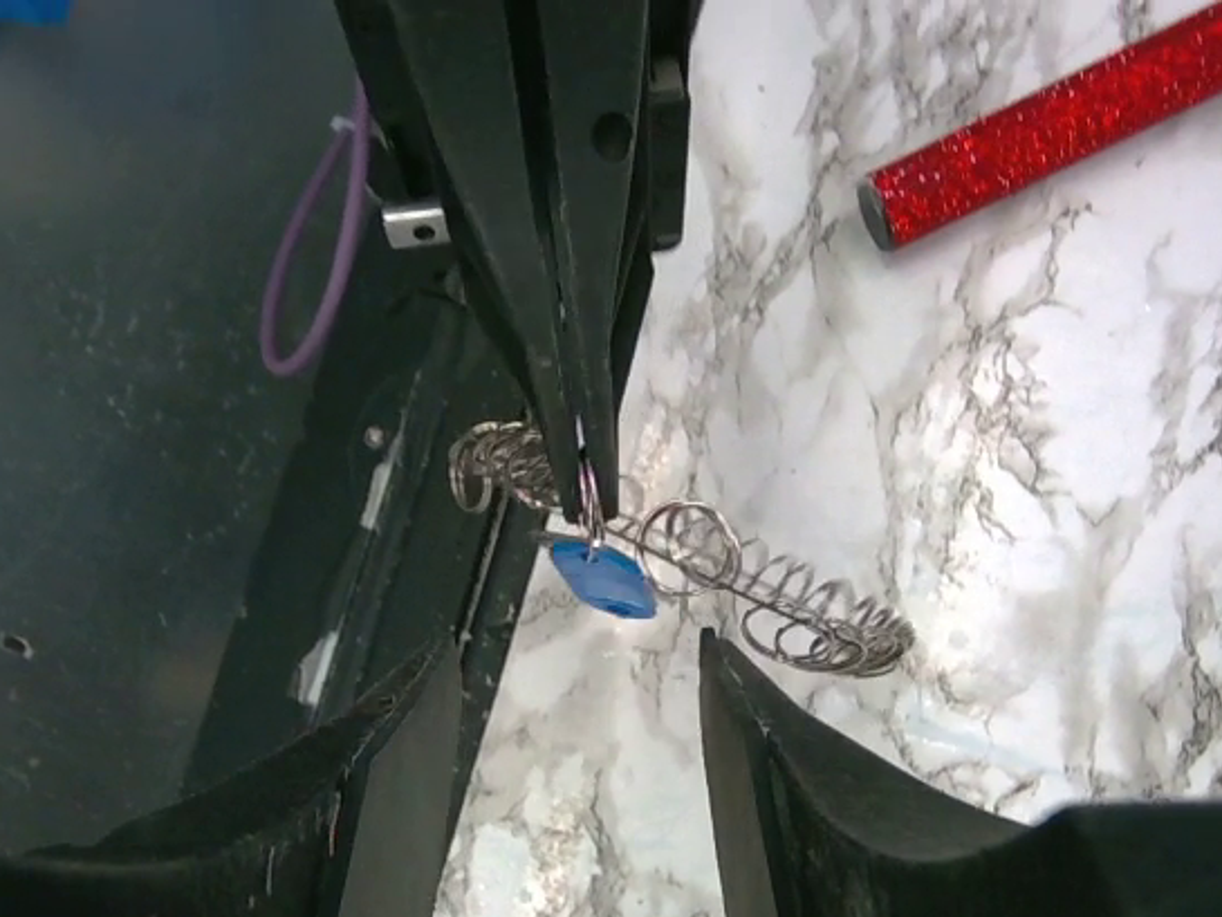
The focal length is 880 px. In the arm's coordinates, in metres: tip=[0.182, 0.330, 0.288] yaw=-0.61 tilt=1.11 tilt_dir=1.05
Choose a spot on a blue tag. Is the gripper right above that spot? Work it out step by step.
Blue tag: pixel (604, 577)
Spot straight below the gripper: (712, 717)
Gap right in the picture ≈ -0.008 m
Gap up in the picture ≈ 0.027 m
Picture right, in the arm's axes = (cos(yaw), sin(yaw)) = (cos(-0.61), sin(-0.61)) = (0.820, -0.573)
Picture up, in the arm's axes = (-sin(yaw), cos(yaw)) = (0.573, 0.820)
Move = gap right × picture right + gap up × picture up = -0.008 × (0.820, -0.573) + 0.027 × (0.573, 0.820) = (0.009, 0.027) m
Target = tip + move = (0.182, 0.330) + (0.009, 0.027) = (0.191, 0.357) m
Length of the move = √(0.009² + 0.027²) = 0.028 m
Lined up (within 0.02 m)? 0.028 ≥ 0.02, so no
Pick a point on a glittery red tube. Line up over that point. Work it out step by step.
Glittery red tube: pixel (1214, 50)
Spot straight below the gripper: (712, 717)
Gap right in the picture ≈ 0.240 m
Gap up in the picture ≈ 0.286 m
Picture right, in the arm's axes = (cos(yaw), sin(yaw)) = (cos(-0.61), sin(-0.61)) = (0.820, -0.573)
Picture up, in the arm's axes = (-sin(yaw), cos(yaw)) = (0.573, 0.820)
Move = gap right × picture right + gap up × picture up = 0.240 × (0.820, -0.573) + 0.286 × (0.573, 0.820) = (0.361, 0.097) m
Target = tip + move = (0.182, 0.330) + (0.361, 0.097) = (0.543, 0.427) m
Length of the move = √(0.361² + 0.097²) = 0.374 m
Lined up before moving (within 0.02 m)? 0.374 ≥ 0.02, so no
